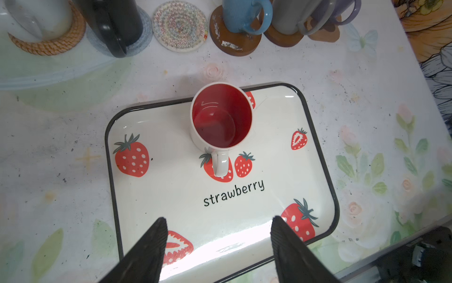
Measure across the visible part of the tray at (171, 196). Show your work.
Physical span ≈ 35.7 cm
Edge pixels: (112, 203), (327, 170)
Span in pixels = sqrt((327 - 112)^2 + (203 - 170)^2) = 218 px
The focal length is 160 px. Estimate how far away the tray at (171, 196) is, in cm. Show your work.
Distance = focal length * physical span / span in pixels = 160 * 35.7 / 218 = 26.2 cm
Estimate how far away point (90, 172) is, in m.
0.237
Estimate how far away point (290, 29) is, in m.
0.330
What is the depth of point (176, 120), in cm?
27.0
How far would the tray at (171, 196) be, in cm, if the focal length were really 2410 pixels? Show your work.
Distance = focal length * physical span / span in pixels = 2410 * 35.7 / 218 = 394.7 cm
